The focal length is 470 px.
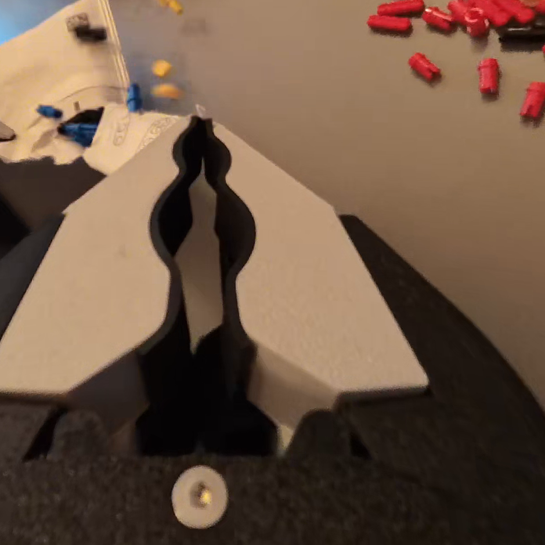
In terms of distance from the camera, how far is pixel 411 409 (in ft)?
0.231

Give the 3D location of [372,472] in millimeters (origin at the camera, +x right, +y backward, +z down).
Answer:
(10, -60, 21)

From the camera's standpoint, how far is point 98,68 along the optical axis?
7.25 inches

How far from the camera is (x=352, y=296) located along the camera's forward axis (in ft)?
0.271

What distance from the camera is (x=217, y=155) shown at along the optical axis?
11.7cm

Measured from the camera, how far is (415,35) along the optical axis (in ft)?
0.519

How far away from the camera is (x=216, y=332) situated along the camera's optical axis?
0.632 feet

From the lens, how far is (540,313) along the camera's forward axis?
0.141 meters

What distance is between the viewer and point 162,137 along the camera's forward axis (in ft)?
0.375

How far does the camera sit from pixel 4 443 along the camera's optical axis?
2.35 inches
